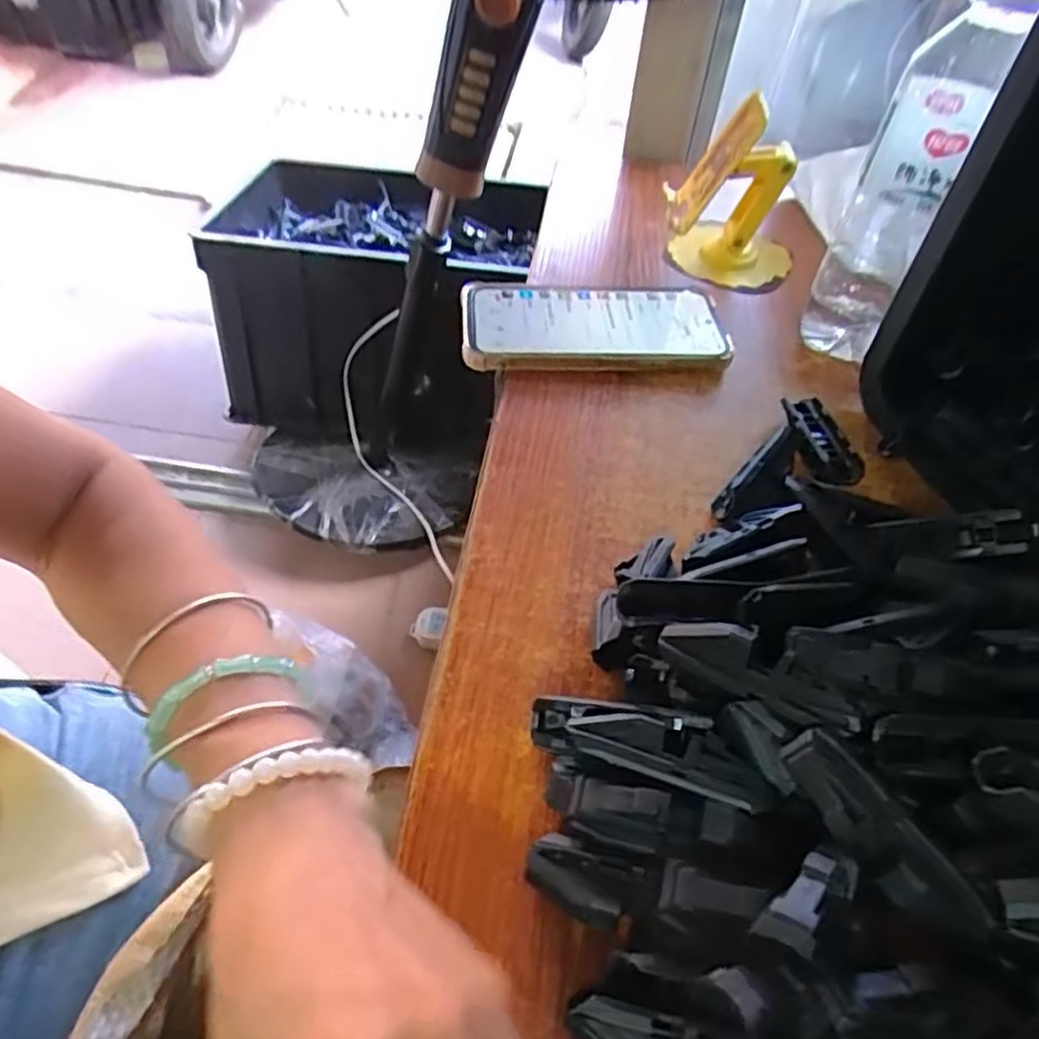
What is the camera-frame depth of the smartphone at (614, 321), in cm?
46.8
